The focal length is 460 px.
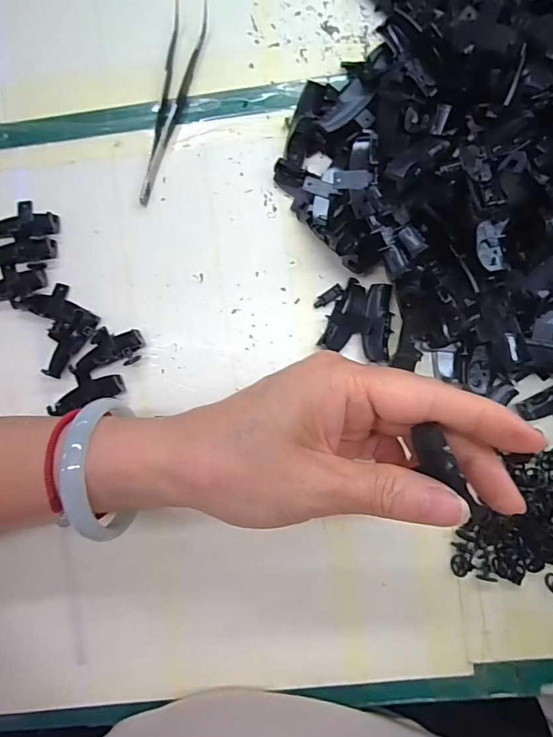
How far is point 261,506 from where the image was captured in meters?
0.169

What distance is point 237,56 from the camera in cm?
26.3

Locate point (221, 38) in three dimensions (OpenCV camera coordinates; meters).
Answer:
(-0.032, -0.192, 0.262)

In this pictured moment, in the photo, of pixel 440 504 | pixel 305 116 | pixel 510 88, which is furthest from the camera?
pixel 305 116

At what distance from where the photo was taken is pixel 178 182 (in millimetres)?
266

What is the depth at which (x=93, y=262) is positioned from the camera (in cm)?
26.7

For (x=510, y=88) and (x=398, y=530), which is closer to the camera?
(x=510, y=88)

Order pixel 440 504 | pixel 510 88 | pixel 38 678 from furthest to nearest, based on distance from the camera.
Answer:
pixel 38 678 → pixel 510 88 → pixel 440 504

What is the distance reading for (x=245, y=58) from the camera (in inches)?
10.37

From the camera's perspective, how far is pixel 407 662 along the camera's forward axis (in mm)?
255

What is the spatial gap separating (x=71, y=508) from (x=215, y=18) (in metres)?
0.274

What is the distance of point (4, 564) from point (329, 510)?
202 mm

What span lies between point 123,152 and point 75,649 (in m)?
0.283

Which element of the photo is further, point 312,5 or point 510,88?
point 312,5

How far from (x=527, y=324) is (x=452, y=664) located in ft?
0.603

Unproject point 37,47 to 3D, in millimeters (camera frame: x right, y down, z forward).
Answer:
(-141, -190, 267)

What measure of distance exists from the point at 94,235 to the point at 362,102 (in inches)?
6.49

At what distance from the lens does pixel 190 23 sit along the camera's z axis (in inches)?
10.33

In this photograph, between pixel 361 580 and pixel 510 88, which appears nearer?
pixel 510 88

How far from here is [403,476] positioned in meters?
0.176

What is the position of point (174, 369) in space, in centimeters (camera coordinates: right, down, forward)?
(-5.8, 0.0, 26.4)

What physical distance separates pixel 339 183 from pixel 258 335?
9.2 cm

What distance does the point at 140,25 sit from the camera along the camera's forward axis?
0.269 metres
